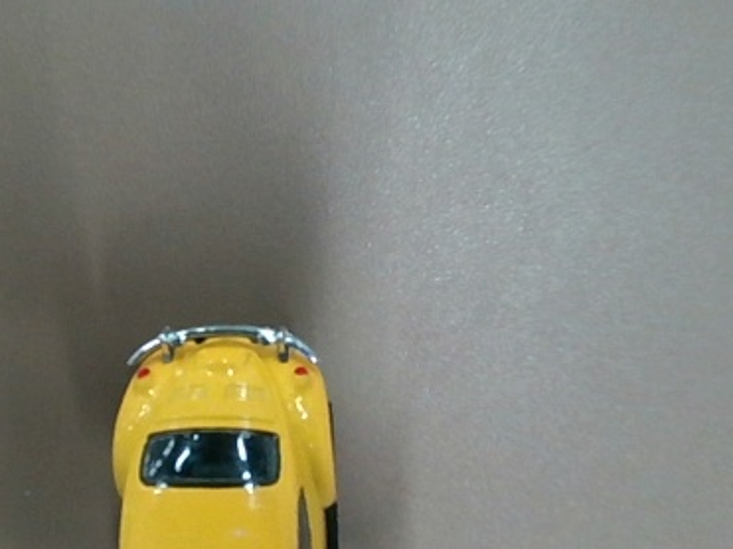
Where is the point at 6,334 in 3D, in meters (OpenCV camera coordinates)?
(-0.085, 0.014, 0.172)

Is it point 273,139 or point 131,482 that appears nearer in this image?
point 131,482

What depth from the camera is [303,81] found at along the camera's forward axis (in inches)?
6.82

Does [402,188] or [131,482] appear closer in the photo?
[131,482]

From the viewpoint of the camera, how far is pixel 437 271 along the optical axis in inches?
7.08

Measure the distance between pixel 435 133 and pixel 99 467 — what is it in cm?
11.1

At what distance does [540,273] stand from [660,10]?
61mm

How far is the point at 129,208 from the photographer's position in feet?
0.565

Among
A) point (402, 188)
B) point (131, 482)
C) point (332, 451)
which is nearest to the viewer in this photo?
point (131, 482)

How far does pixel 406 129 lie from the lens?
0.176 meters

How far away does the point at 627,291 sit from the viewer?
0.604 ft

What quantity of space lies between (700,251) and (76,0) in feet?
0.495

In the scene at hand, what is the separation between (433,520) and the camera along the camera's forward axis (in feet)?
0.607

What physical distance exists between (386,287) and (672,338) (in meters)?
0.068

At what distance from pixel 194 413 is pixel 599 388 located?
98mm

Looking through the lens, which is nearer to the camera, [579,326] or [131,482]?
[131,482]

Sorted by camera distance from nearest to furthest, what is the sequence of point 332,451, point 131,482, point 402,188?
1. point 131,482
2. point 332,451
3. point 402,188

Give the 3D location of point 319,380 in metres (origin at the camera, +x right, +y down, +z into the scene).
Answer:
(-0.010, 0.022, 0.155)

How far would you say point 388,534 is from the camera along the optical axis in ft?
0.605

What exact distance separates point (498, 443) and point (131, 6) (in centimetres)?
13.0

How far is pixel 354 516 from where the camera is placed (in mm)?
183

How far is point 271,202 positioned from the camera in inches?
6.89

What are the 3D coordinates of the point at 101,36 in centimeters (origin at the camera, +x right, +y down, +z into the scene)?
(-5.9, -5.3, 16.8)
